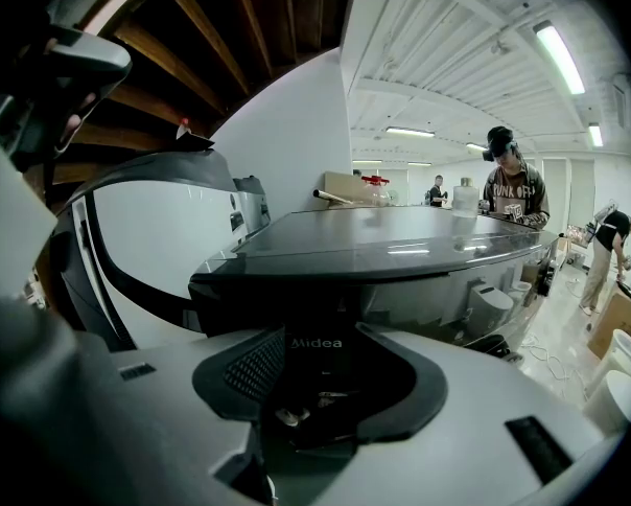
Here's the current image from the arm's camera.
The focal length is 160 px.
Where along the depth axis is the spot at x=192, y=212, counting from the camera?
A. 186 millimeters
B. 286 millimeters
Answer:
B
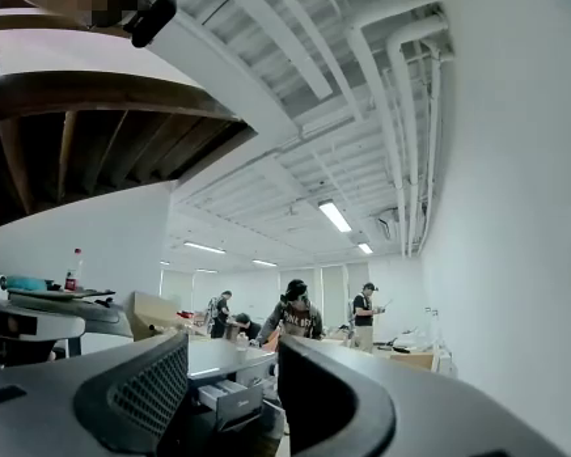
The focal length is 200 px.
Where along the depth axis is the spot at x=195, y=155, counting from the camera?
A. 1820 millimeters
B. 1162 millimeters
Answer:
A
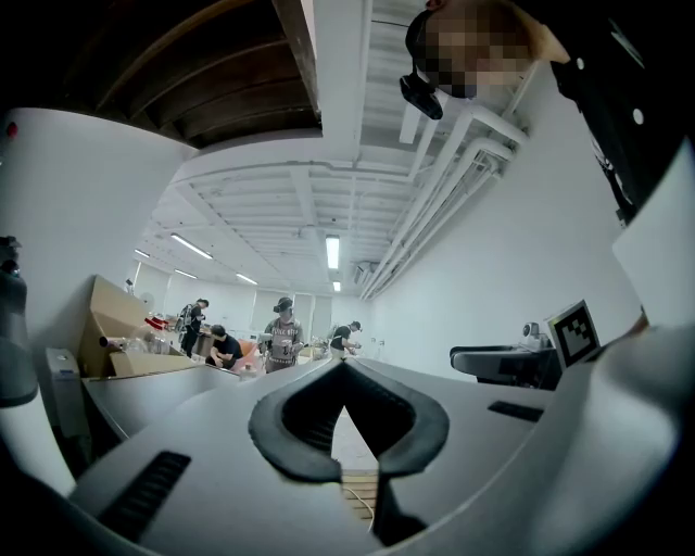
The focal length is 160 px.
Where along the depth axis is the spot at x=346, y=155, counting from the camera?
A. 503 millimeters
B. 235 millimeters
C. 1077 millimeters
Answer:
C
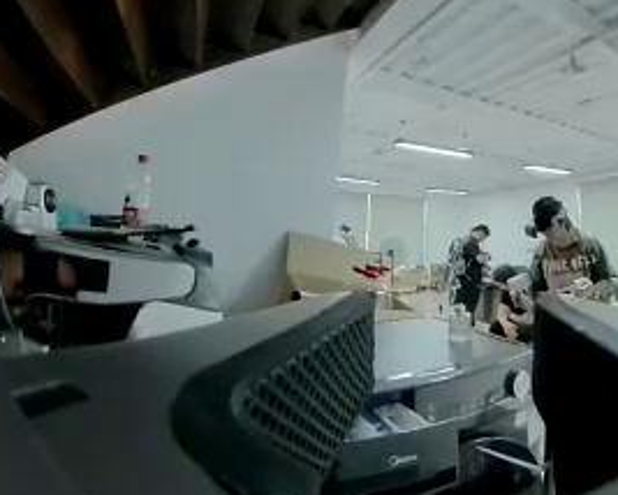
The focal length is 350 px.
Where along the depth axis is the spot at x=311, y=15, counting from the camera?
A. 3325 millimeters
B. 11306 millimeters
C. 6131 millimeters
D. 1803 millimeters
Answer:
D
